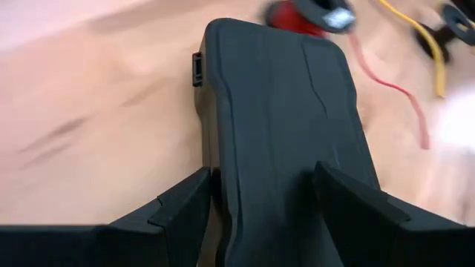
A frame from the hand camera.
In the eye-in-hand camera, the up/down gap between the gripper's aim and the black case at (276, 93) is 3.5 centimetres up.
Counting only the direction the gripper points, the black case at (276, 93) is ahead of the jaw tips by 1.7 centimetres.
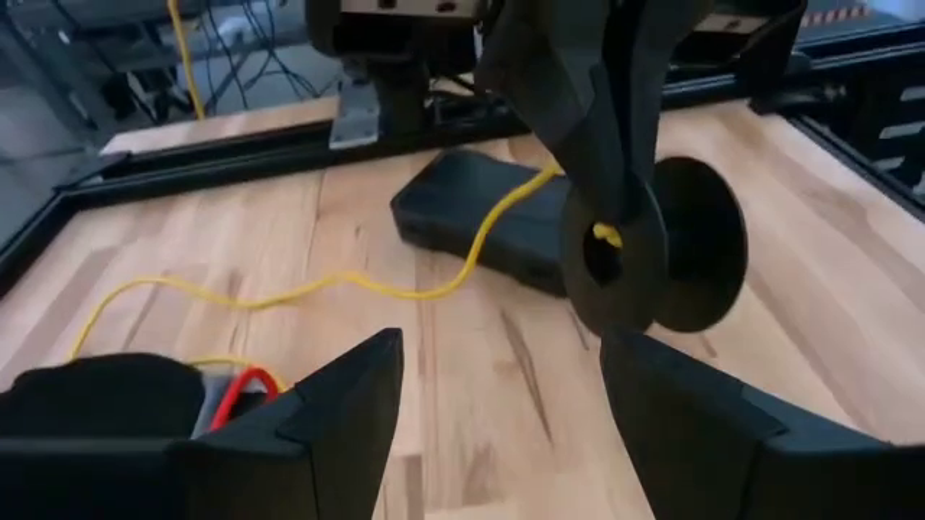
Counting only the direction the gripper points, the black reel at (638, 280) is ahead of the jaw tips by 4.5 centimetres.
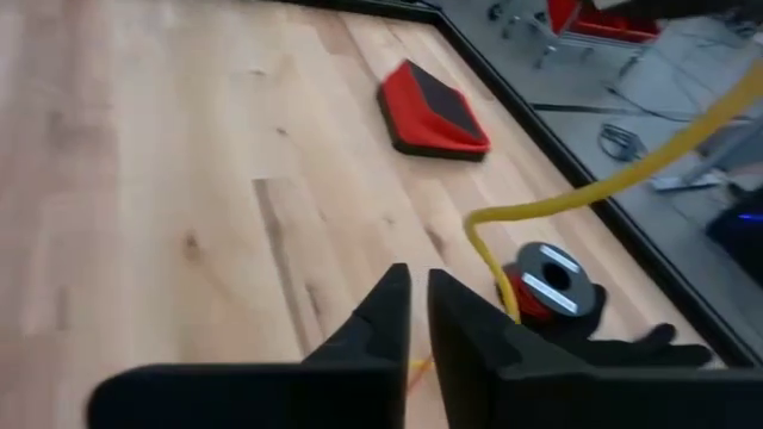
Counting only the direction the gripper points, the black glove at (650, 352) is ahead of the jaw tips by 14.5 centimetres.
